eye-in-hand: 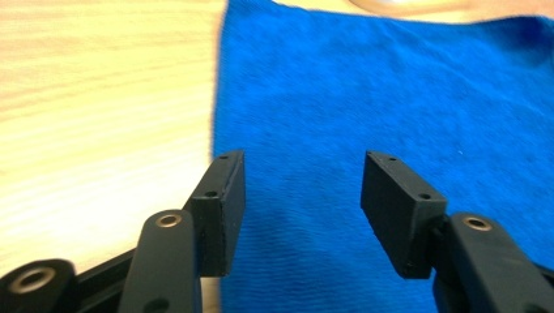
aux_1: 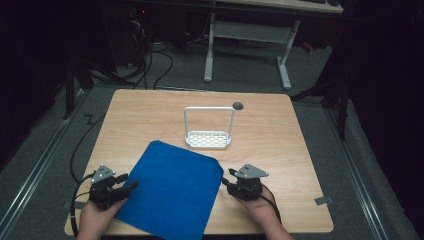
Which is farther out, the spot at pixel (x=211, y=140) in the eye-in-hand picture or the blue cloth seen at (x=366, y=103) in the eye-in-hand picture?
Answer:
the blue cloth seen at (x=366, y=103) in the eye-in-hand picture
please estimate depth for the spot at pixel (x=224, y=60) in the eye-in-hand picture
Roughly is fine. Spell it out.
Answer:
nineteen centimetres
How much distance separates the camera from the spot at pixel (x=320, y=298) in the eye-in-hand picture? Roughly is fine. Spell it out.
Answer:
thirteen centimetres
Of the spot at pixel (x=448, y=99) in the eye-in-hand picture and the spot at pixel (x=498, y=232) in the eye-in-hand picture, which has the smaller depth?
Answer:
the spot at pixel (x=498, y=232) in the eye-in-hand picture
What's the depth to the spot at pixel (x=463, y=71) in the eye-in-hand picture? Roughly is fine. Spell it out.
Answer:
twenty-four centimetres
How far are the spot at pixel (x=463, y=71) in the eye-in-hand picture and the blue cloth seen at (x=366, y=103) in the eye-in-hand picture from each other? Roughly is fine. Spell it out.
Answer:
eleven centimetres
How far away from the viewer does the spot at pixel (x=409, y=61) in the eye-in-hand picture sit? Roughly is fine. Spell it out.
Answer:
twenty-three centimetres
